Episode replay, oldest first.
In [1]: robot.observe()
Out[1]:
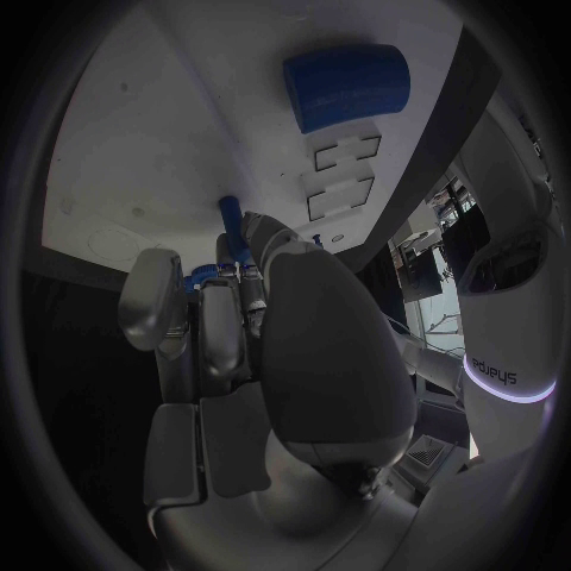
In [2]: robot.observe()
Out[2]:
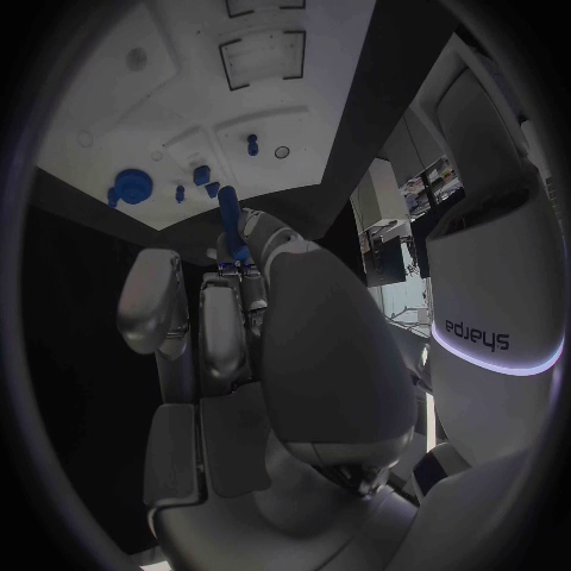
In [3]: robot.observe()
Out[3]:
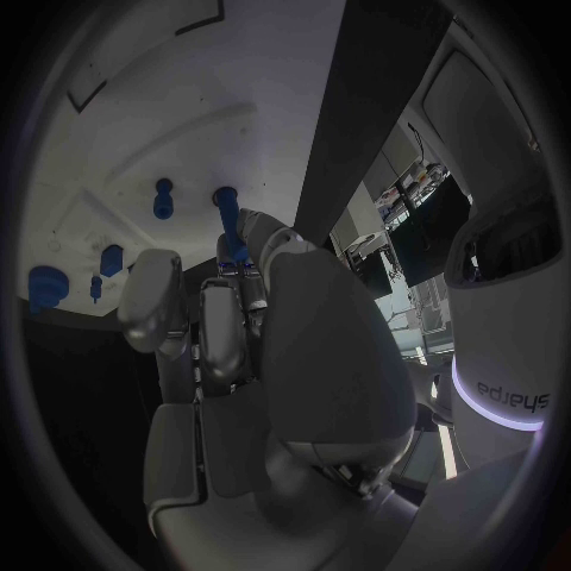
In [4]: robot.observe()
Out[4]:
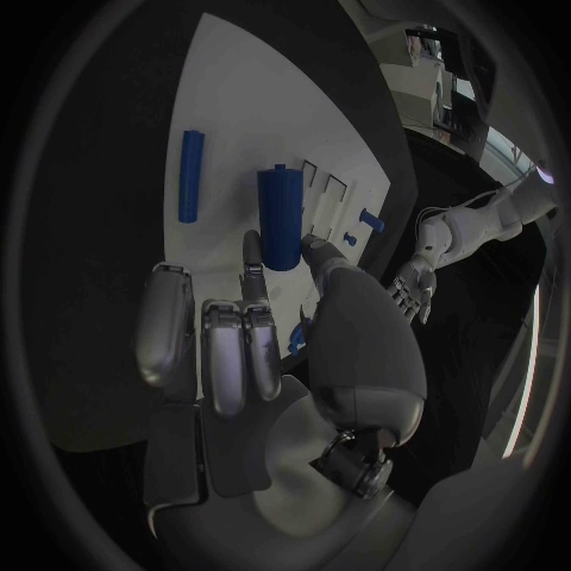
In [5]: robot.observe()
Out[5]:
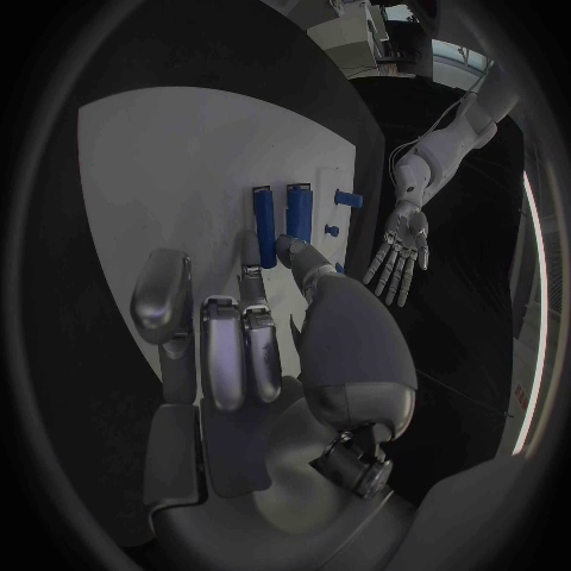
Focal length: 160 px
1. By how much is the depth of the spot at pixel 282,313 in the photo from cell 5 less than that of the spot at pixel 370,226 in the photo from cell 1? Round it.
5cm
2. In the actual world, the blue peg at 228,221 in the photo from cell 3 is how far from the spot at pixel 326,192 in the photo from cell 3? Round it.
14cm
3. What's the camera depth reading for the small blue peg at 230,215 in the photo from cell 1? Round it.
11cm
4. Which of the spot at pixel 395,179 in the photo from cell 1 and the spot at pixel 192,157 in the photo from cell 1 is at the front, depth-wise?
The spot at pixel 192,157 in the photo from cell 1
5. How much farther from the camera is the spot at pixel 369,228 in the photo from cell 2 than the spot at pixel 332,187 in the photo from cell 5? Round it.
128cm
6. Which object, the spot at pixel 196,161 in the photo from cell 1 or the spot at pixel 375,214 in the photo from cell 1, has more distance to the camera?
The spot at pixel 375,214 in the photo from cell 1
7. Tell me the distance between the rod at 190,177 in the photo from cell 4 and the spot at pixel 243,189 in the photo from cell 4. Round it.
5cm
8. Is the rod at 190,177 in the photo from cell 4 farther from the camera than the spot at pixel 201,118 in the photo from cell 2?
Nope
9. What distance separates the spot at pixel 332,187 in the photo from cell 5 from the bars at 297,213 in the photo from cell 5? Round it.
13cm
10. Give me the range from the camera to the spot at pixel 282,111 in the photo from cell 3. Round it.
8cm
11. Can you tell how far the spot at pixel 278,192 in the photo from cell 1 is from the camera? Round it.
14cm
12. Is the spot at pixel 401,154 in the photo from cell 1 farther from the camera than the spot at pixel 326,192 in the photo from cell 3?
Nope
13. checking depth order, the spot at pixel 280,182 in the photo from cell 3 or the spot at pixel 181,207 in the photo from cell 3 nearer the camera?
The spot at pixel 181,207 in the photo from cell 3
